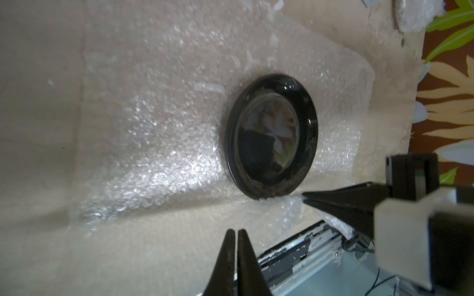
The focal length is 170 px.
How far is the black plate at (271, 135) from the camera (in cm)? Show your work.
Physical size ≈ 14.9 cm
Edge pixels: (263, 76), (278, 196)
Size in pixels = √((278 - 263)² + (196 - 76)²) = 121 px
Depth = focal length · physical size / size in pixels = 170 · 14.9 / 121 = 20.9 cm
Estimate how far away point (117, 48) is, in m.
0.138
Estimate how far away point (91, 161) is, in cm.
13.9
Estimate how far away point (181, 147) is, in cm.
17.2
